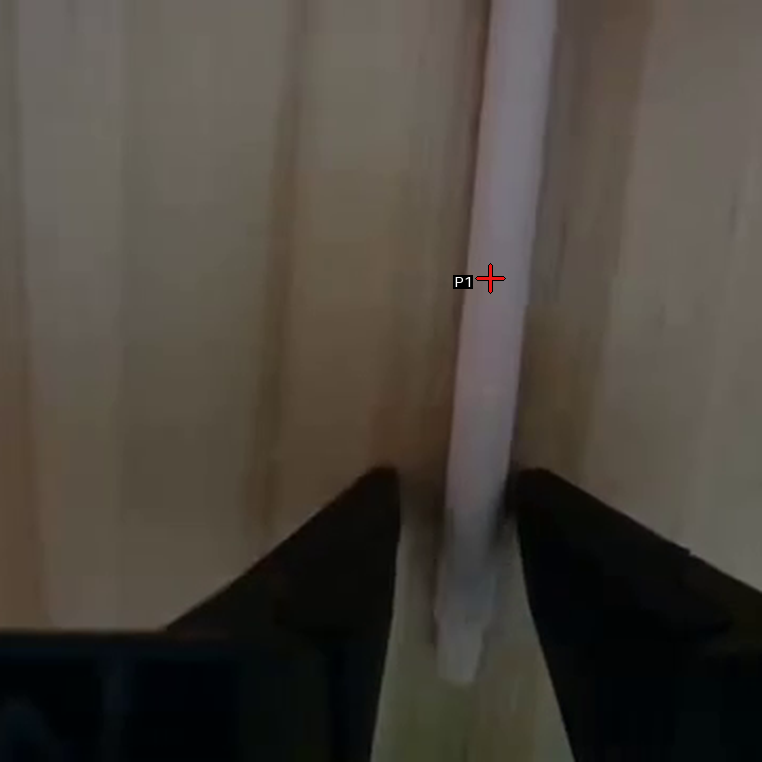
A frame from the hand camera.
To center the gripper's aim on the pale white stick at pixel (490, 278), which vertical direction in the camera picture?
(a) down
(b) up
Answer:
b
